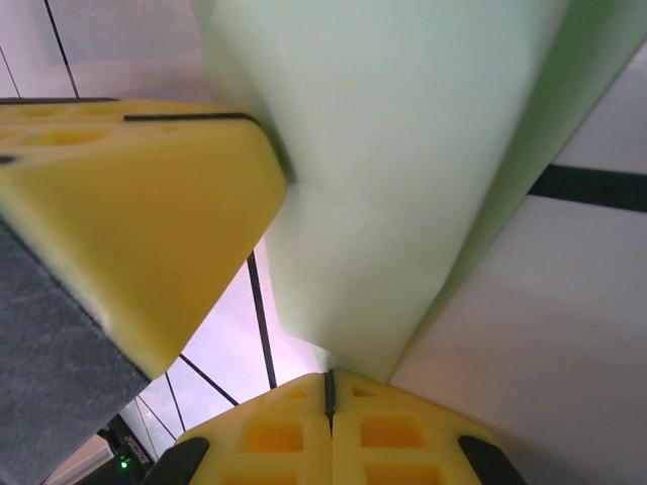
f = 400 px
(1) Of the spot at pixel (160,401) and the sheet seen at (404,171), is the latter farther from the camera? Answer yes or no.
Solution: No
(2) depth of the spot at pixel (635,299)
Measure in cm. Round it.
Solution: 4
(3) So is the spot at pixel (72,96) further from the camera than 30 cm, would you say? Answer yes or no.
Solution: No
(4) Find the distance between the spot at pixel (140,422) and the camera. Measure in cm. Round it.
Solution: 34
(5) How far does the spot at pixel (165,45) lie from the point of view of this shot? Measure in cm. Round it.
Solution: 9
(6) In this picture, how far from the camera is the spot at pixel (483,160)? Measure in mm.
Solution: 50
